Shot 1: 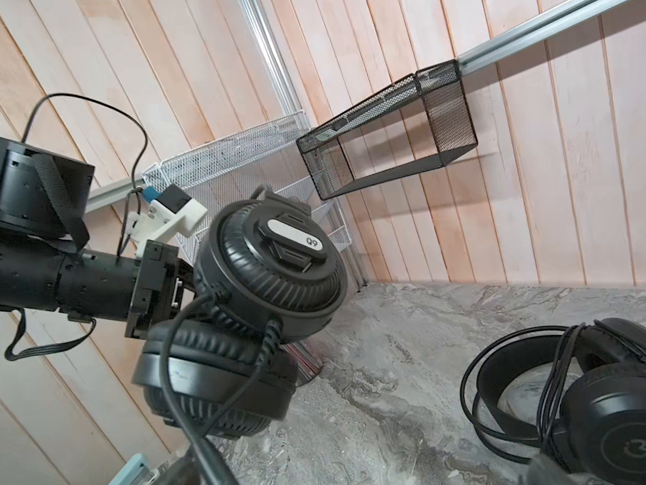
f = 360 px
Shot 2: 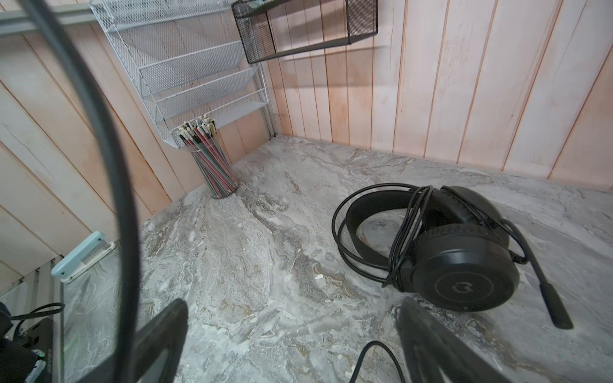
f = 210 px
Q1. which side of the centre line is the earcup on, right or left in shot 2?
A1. right

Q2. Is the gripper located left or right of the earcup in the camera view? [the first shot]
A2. left

